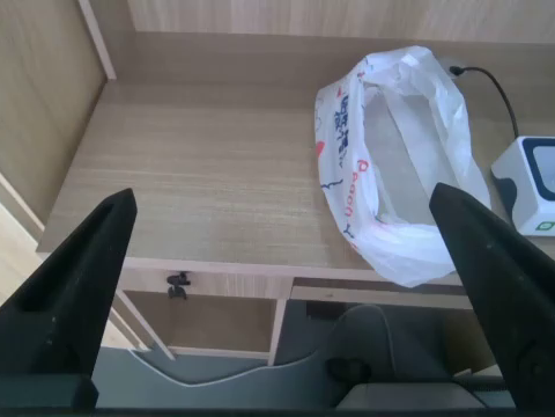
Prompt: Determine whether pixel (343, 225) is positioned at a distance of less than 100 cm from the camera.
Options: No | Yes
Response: Yes

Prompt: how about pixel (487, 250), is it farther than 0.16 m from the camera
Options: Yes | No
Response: No

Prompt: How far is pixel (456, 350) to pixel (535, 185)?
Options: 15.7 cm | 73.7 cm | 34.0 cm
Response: 73.7 cm

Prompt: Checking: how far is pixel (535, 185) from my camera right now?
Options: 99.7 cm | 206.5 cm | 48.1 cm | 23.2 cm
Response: 48.1 cm

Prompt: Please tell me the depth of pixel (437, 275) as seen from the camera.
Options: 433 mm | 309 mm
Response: 433 mm

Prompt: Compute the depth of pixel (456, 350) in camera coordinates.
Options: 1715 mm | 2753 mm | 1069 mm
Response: 1069 mm

